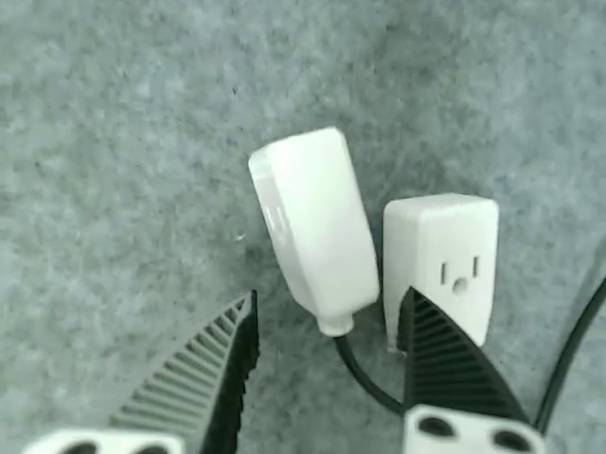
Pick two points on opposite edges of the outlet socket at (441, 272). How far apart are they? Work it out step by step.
Actual size: about 3.4 cm
Endpoints: (383, 272), (494, 272)
Size in the image = 494 - 383 = 111 px
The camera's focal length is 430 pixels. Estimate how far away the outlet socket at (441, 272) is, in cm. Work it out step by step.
Depth = focal length * actual size / size in the image = 430 * 3.4 / 111 = 13.2 cm
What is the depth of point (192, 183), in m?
0.130
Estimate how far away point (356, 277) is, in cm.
12.0
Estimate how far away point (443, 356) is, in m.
0.094
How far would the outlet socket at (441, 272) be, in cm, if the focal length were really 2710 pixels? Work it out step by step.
Depth = focal length * actual size / size in the image = 2710 * 3.4 / 111 = 83.0 cm
